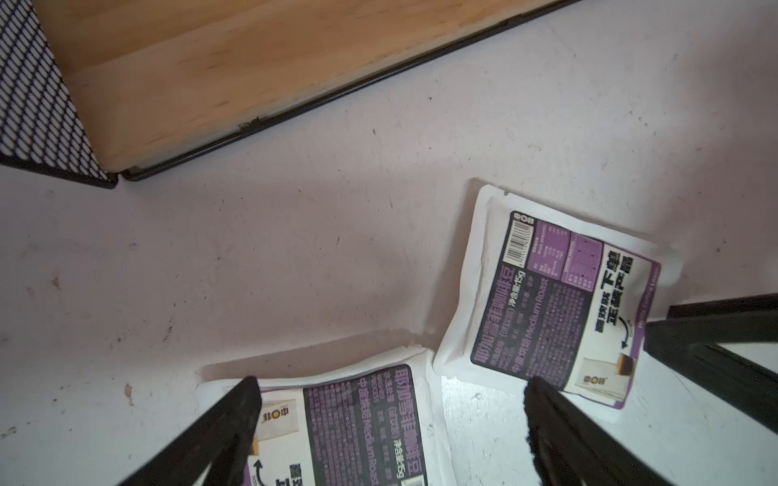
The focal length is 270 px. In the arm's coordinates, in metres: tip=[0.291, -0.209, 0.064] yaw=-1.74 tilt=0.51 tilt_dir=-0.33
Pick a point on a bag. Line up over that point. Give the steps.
Bag: at (352, 426)
Spot straight below the gripper: (381, 342)
Offset right in the picture ≈ -0.014 m
Offset up in the picture ≈ -0.035 m
Picture right, in the arm's axes = (cos(yaw), sin(yaw)) = (cos(-1.74), sin(-1.74)) = (-0.168, -0.986)
Picture up, in the arm's axes = (-sin(yaw), cos(yaw)) = (0.986, -0.168)
Move = offset right * picture right + offset up * picture up = -0.014 * (-0.168, -0.986) + (-0.035) * (0.986, -0.168) = (-0.032, 0.020) m
Goal = tip + move = (0.291, -0.209) + (-0.032, 0.020) = (0.259, -0.189) m
Distance to move = sqrt((-0.032)^2 + 0.020^2) = 0.038 m
Lined up before moving (within 0.02 m)? 0.038 >= 0.02, so no
